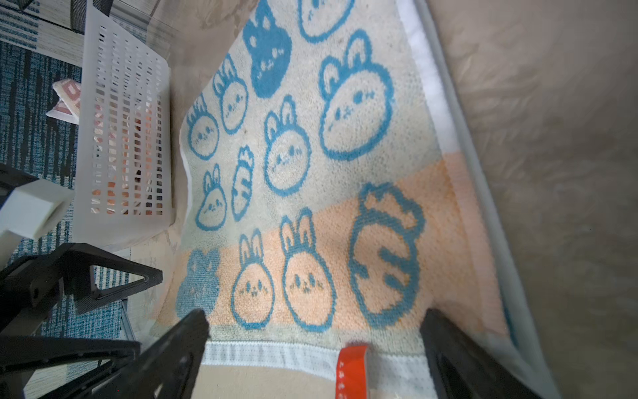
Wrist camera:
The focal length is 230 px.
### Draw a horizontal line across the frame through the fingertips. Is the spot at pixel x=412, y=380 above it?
no

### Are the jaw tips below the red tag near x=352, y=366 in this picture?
no

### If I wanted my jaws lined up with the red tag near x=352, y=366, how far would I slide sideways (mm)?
19 millimeters right

